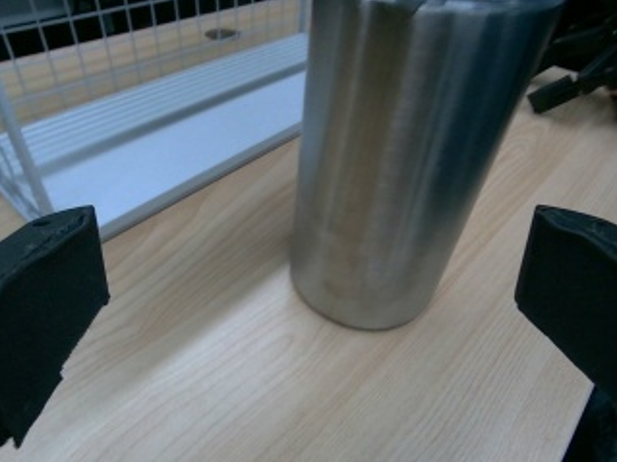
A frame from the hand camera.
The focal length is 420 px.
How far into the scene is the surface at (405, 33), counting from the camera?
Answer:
~13.5 centimetres
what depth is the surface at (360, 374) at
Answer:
~21.5 centimetres
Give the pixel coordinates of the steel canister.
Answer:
(412, 163)
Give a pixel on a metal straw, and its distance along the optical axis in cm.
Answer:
not in frame
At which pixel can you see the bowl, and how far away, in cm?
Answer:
no bowl visible
